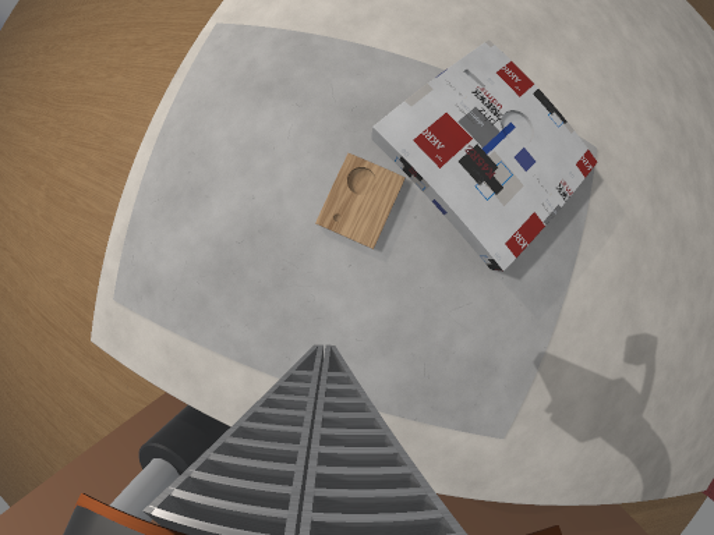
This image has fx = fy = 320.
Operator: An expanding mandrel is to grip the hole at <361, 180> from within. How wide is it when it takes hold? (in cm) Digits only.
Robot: 2.7
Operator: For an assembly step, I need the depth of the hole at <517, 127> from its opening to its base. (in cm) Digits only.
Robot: 0.5
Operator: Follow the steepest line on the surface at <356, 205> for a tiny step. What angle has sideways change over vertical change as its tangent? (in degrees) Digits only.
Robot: 90
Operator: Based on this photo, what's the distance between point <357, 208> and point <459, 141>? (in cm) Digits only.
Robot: 11.2
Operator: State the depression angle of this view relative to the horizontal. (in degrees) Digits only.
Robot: 87
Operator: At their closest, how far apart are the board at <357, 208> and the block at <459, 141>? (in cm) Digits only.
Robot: 0.5
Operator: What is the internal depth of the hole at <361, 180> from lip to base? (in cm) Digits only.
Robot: 0.5
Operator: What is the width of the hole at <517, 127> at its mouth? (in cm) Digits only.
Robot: 3.7
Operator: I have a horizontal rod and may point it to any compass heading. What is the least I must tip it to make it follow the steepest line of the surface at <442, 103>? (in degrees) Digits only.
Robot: 0
